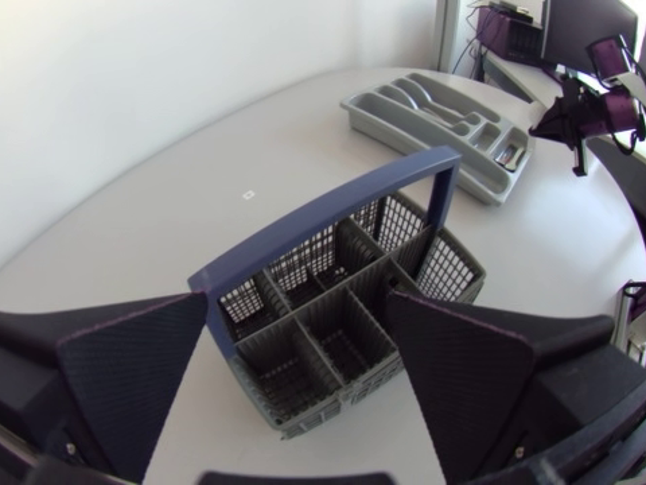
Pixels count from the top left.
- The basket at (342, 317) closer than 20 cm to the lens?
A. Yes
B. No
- B. No
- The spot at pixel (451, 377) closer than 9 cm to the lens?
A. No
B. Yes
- B. Yes
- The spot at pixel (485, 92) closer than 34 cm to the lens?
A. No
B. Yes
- A. No
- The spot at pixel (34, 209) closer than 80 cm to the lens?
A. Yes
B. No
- A. Yes
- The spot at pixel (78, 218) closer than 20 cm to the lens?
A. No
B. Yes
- A. No
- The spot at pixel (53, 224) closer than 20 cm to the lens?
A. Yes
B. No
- B. No
